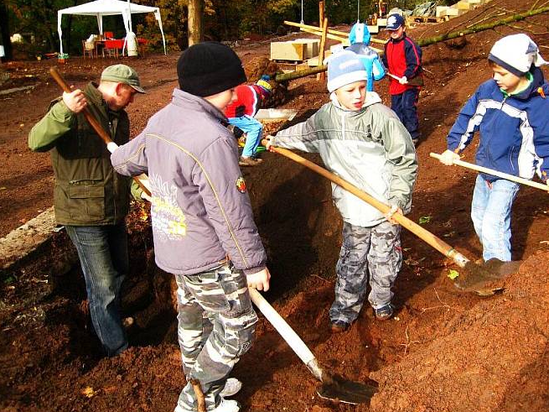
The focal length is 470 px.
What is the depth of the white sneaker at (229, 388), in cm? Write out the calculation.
Edges: (235, 377), (225, 397)
Physical size across the line of sight ~ 13.4 cm
Size in the image = sqrt((235 - 225)**2 + (397 - 377)**2) = 22 px
Depth = focal length * physical size / size in the image = 470 * 13.4 / 22 = 286.3 cm
